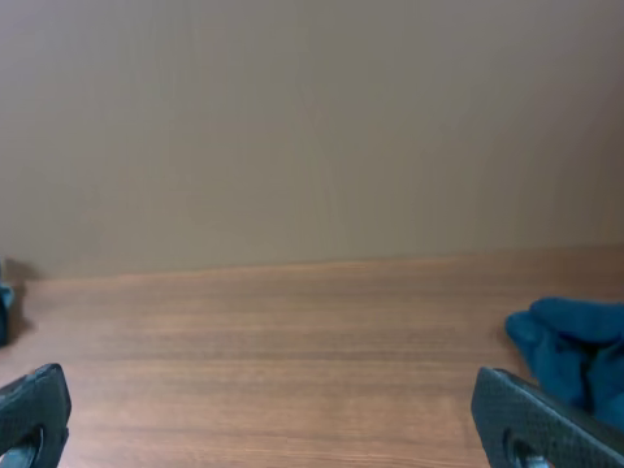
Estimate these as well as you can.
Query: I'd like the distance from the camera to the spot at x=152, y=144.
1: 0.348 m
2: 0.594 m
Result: 2: 0.594 m
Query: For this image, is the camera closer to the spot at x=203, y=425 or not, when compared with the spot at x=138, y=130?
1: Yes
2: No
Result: 1: Yes
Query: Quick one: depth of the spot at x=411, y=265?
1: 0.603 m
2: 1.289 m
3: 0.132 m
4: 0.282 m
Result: 1: 0.603 m
